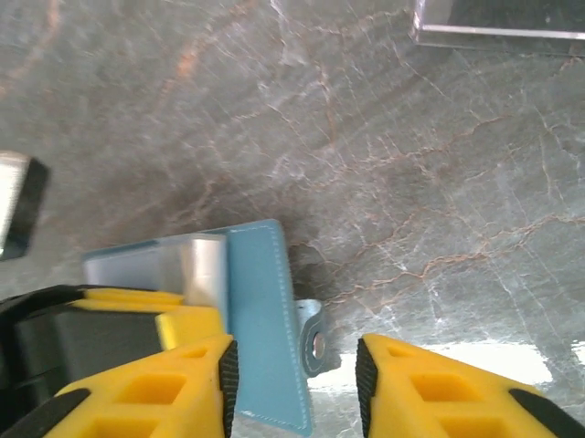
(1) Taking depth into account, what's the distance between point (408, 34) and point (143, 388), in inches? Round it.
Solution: around 7 inches
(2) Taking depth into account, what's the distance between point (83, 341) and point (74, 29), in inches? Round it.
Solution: around 8 inches
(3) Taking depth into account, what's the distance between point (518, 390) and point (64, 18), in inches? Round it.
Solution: around 12 inches
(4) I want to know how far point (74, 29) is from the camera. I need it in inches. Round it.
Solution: around 9 inches
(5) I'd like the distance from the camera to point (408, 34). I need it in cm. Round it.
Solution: around 17 centimeters
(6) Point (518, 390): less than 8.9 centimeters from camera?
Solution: yes
